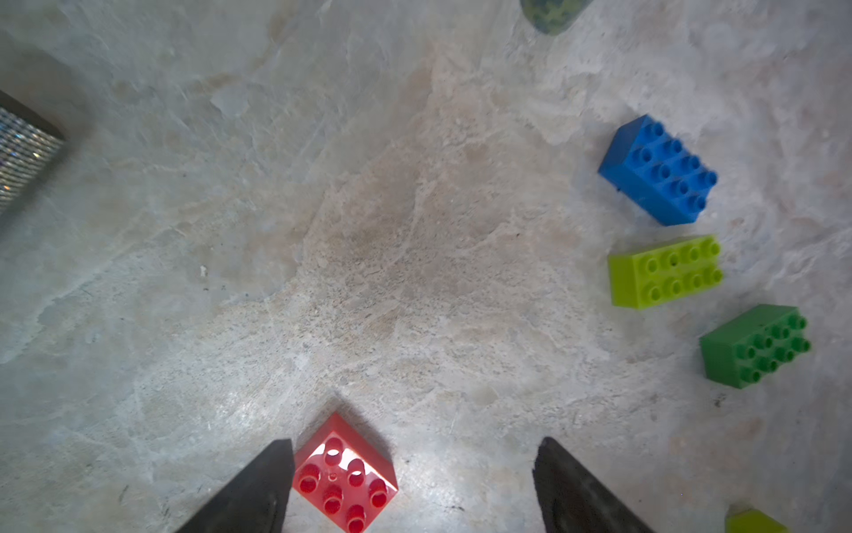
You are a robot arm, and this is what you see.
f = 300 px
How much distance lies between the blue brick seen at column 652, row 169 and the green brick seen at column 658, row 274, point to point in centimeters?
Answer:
About 5.8 centimetres.
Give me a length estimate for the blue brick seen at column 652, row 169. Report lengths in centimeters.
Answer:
It comes to about 6.7 centimetres.
